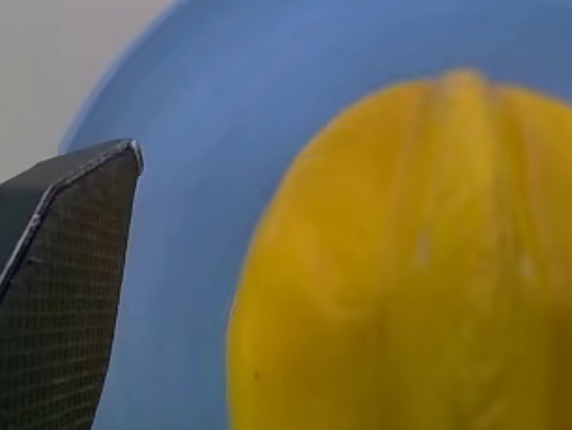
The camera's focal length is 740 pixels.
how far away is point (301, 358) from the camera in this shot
0.107 m
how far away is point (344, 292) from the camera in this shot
0.107 m
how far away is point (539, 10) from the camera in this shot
0.203 m
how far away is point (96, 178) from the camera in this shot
0.086 m
